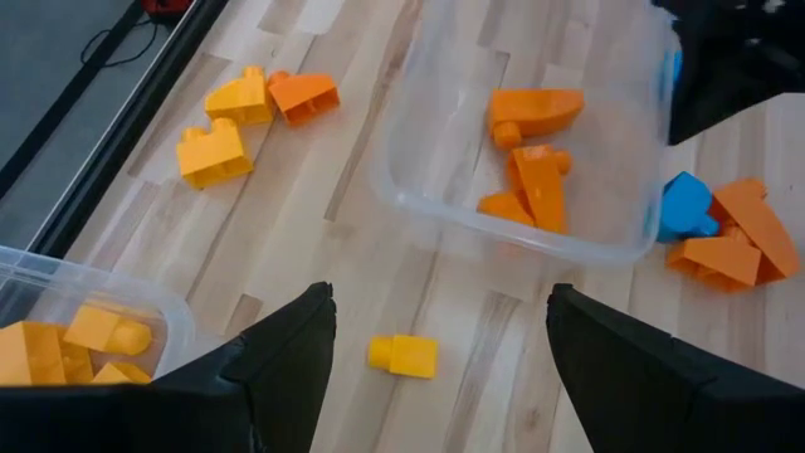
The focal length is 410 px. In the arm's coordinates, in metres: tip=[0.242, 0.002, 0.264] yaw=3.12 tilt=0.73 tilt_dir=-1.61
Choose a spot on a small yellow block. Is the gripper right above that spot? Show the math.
Small yellow block: at (400, 352)
Going straight down, the gripper lands at: (415, 363)
Offset right in the image ≈ -0.011 m
Offset up in the image ≈ 0.009 m
Image right, in the arm's axes = (cos(yaw), sin(yaw)) = (cos(3.12), sin(3.12)) = (-1.000, 0.022)
Image up, in the arm's axes = (-sin(yaw), cos(yaw)) = (-0.022, -1.000)
Move = offset right × image right + offset up × image up = -0.011 × (-1.000, 0.022) + 0.009 × (-0.022, -1.000) = (0.011, -0.009) m
Goal = tip + move = (0.242, 0.002) + (0.011, -0.009) = (0.253, -0.007) m
Distance to move = √(0.011² + (-0.009)²) = 0.014 m
Lined up (within 0.02 m)? 0.014 < 0.02, so yes
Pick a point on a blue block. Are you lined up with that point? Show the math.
Blue block: at (686, 222)
Going straight down, the gripper lands at: (415, 363)
Offset right in the image ≈ 0.254 m
Offset up in the image ≈ 0.124 m
Image right, in the arm's axes = (cos(yaw), sin(yaw)) = (cos(3.12), sin(3.12)) = (-1.000, 0.022)
Image up, in the arm's axes = (-sin(yaw), cos(yaw)) = (-0.022, -1.000)
Move = offset right × image right + offset up × image up = 0.254 × (-1.000, 0.022) + 0.124 × (-0.022, -1.000) = (-0.257, -0.118) m
Goal = tip + move = (0.242, 0.002) + (-0.257, -0.118) = (-0.015, -0.116) m
Distance to move = √((-0.257)² + (-0.118)²) = 0.283 m
Lined up (within 0.02 m)? 0.283 ≥ 0.02, so no
